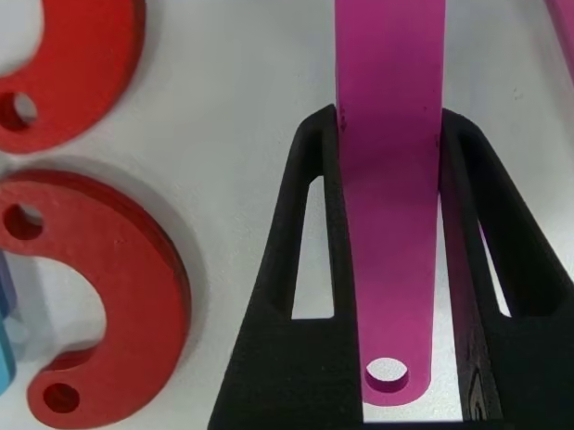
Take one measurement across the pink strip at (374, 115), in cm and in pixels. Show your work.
Real size ≈ 2.0 cm
Opposite edges: (337, 115), (440, 115)
Apparent size = 440 - 337 = 103 px
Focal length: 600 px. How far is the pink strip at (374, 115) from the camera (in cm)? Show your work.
Depth = focal length * real size / apparent size = 600 * 2.0 / 103 = 11.7 cm
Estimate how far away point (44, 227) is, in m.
0.143
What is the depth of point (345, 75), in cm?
11.3
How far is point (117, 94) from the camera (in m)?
0.137
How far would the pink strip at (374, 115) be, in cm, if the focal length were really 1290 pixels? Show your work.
Depth = focal length * real size / apparent size = 1290 * 2.0 / 103 = 25.0 cm
